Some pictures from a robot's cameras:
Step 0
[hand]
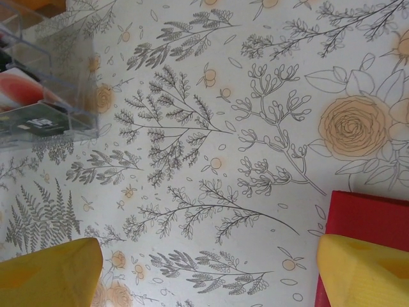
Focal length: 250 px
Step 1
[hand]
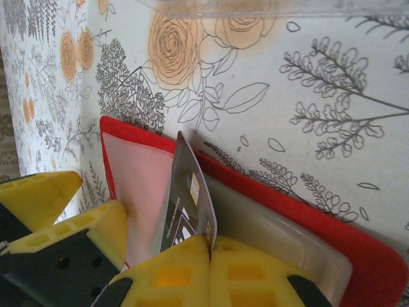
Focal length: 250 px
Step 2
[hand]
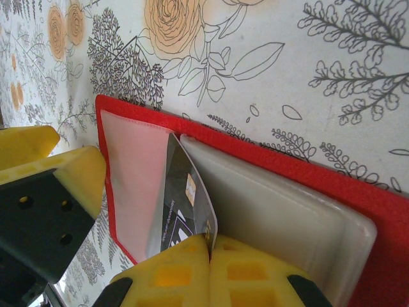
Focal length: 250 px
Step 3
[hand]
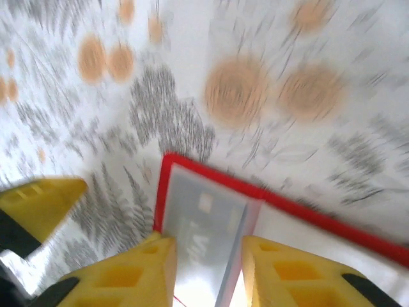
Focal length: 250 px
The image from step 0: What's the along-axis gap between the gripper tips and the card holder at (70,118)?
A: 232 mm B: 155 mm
B
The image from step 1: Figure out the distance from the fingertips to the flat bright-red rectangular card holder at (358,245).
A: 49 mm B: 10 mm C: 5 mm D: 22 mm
A
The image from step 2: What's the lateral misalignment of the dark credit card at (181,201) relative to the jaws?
Left by 12 mm.
